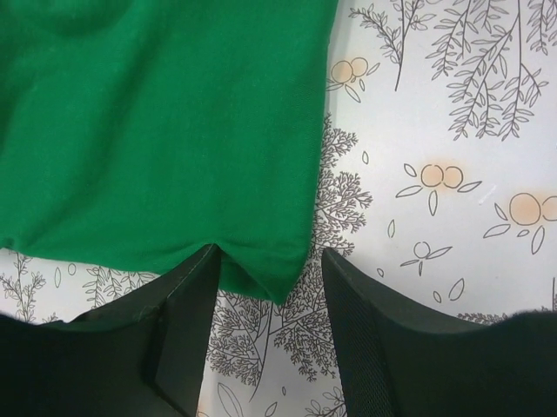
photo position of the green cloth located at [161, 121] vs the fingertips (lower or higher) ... higher
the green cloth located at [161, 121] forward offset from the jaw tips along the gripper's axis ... 5.5 centimetres
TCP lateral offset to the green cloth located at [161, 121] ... left: 5.2 centimetres
